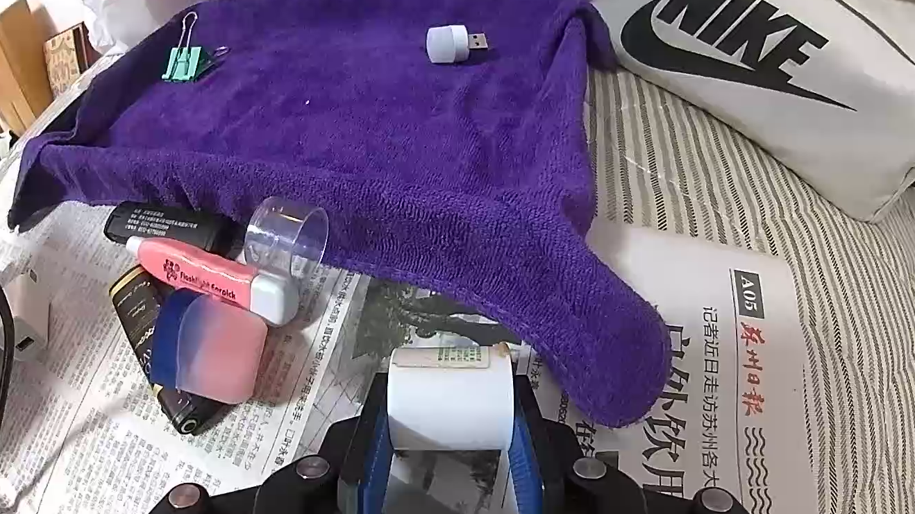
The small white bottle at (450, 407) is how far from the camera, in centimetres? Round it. From the lens, the small white bottle at (450, 407) is about 10 centimetres away.
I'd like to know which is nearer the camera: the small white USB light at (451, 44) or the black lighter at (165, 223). The small white USB light at (451, 44) and the black lighter at (165, 223) differ in depth, and the closer of them is the black lighter.
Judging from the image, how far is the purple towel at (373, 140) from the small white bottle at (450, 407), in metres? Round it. The 3D distance between the purple towel at (373, 140) and the small white bottle at (450, 407) comes to 0.14 metres.
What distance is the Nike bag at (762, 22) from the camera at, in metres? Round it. The camera sees the Nike bag at (762, 22) at a depth of 0.15 metres.
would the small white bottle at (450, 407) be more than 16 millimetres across Yes.
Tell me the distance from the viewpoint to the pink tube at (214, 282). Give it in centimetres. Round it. Relative to the camera, the pink tube at (214, 282) sits at a depth of 13 centimetres.
